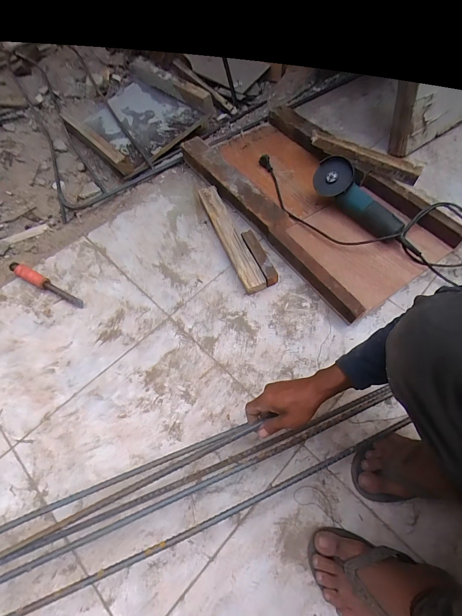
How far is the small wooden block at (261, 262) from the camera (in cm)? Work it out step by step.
Opposite edges: (247, 231), (274, 284)
True span ≈ 15.4 cm
Span in the image = √((274 - 247)² + (284 - 231)²) = 59 px
Focal length ≈ 300 px
Distance from the camera = focal length · true span / span in the image = 300 · 15.4 / 59 = 78.3 cm
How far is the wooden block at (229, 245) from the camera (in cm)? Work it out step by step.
Opposite edges: (204, 187), (259, 291)
True span ≈ 31.7 cm
Span in the image = √((259 - 204)² + (291 - 187)²) = 118 px
Distance from the camera = focal length · true span / span in the image = 300 · 31.7 / 118 = 80.6 cm
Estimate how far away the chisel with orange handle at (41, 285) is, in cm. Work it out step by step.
Opposite edges: (9, 264), (83, 305)
True span ≈ 21.2 cm
Span in the image = √((83 - 9)² + (305 - 264)²) = 85 px
Distance from the camera = focal length · true span / span in the image = 300 · 21.2 / 85 = 74.8 cm
